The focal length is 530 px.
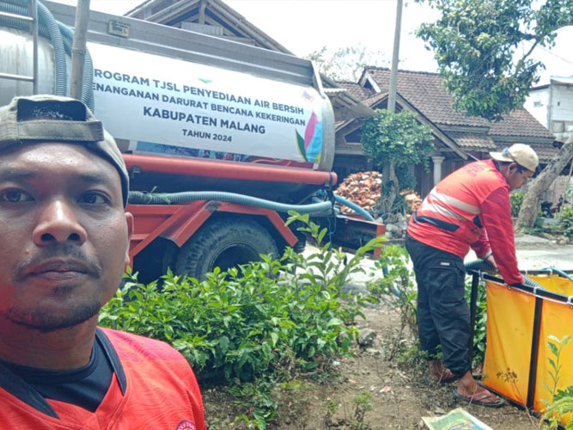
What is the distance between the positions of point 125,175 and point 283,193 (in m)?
5.20

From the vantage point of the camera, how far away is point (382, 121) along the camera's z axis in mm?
13550

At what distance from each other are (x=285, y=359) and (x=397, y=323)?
6.94 ft

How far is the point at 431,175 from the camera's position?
1842cm

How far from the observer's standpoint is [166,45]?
551cm

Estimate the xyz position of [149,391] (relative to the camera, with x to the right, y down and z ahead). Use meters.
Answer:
(-0.30, 0.38, 1.16)

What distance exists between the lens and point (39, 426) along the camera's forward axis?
0.91 meters

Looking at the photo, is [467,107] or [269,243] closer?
[269,243]

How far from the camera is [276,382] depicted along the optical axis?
3179mm

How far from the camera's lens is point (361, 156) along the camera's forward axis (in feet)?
56.2

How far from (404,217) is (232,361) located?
1082 centimetres

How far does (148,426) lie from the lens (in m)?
1.09

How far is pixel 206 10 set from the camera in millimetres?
12546

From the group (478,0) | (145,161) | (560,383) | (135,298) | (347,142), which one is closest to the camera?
(560,383)

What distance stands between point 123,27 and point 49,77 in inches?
42.2

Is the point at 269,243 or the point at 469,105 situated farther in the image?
the point at 469,105

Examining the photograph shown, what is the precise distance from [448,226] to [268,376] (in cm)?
166

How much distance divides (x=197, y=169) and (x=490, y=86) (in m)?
11.1

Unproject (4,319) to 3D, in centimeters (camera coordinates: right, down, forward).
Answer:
(-50, 19, 95)

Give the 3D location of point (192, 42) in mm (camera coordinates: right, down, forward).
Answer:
(-998, -1836, 5672)

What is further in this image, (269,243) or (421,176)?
(421,176)

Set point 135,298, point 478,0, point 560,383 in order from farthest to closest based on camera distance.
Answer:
point 478,0 > point 135,298 > point 560,383

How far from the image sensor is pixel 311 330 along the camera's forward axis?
3465 millimetres
